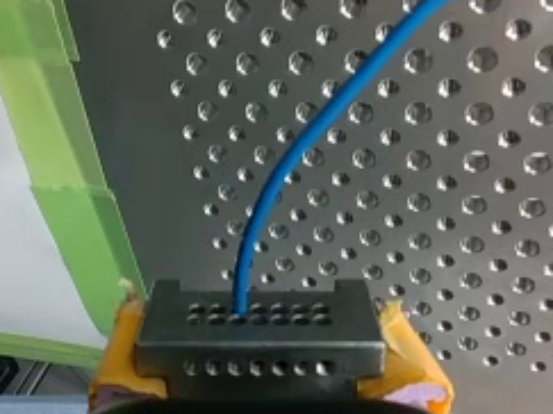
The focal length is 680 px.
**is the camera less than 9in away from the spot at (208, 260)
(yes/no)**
no

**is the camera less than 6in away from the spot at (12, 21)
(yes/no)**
no

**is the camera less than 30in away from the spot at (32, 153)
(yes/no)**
yes

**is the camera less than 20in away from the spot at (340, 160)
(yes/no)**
yes

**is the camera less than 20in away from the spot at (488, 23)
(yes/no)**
yes

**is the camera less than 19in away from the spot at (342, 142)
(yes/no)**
yes

